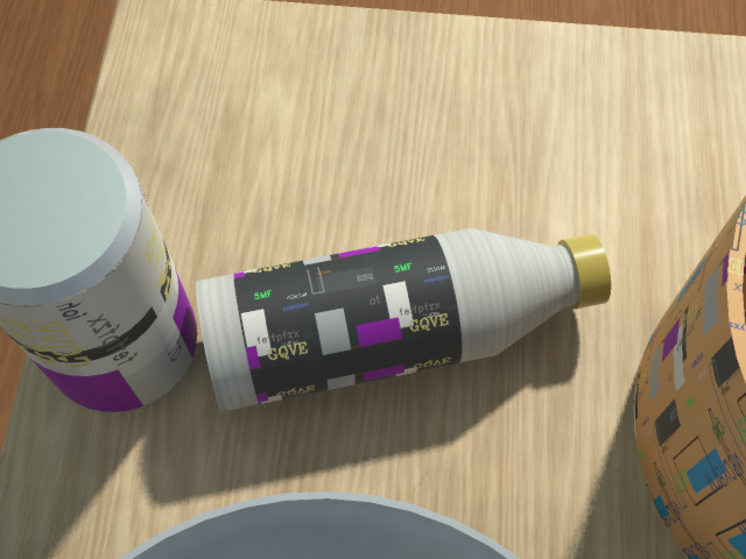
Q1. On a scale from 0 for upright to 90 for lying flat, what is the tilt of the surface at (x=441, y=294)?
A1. 73 degrees

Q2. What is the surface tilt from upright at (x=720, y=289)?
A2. 0 degrees

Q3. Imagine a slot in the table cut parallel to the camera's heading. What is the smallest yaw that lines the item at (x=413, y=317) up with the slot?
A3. 77 degrees

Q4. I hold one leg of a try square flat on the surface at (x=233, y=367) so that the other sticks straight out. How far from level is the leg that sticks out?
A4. 46 degrees

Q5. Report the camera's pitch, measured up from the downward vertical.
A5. 25 degrees

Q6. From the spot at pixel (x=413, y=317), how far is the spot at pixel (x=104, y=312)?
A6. 12 centimetres

